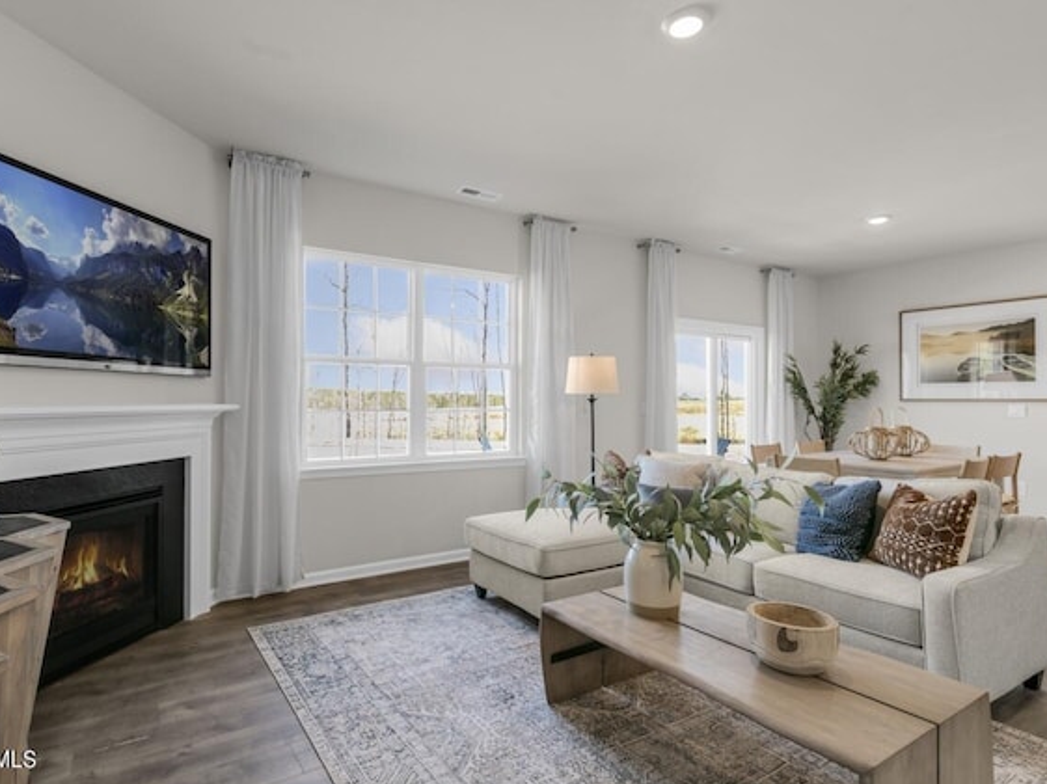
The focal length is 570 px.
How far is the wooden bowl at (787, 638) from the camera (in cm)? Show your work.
Opposite edges: (748, 638), (840, 638)
Actual size ≈ 25.9 cm
Size in the image = 840 - 748 = 92 px
Depth = focal length × actual size / size in the image = 570 × 25.9 / 92 = 160.5 cm
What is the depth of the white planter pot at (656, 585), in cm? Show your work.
Opposite edges: (653, 542), (653, 618)
Actual size ≈ 28.0 cm
Size in the image = 618 - 542 = 76 px
Depth = focal length × actual size / size in the image = 570 × 28.0 / 76 = 210.0 cm
